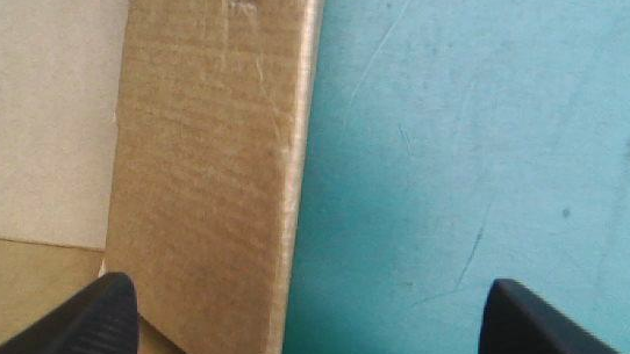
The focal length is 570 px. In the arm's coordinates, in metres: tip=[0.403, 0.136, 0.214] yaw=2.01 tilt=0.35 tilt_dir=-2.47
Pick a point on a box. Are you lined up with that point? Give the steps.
Box: at (65, 183)
Going straight down, the gripper lands at: (329, 233)
Offset right in the picture ~ -0.114 m
Offset up in the picture ~ 0.019 m
Picture right, in the arm's axes = (cos(yaw), sin(yaw)) = (cos(2.01), sin(2.01)) = (-0.425, 0.905)
Picture up, in the arm's axes = (-sin(yaw), cos(yaw)) = (-0.905, -0.425)
Move = offset right * picture right + offset up * picture up = -0.114 * (-0.425, 0.905) + 0.019 * (-0.905, -0.425) = (0.031, -0.111) m
Target = tip + move = (0.403, 0.136) + (0.031, -0.111) = (0.434, 0.025) m
Distance to move = sqrt(0.031**2 + (-0.111)**2) = 0.115 m
Lined up (within 0.02 m)? 0.115 >= 0.02, so no
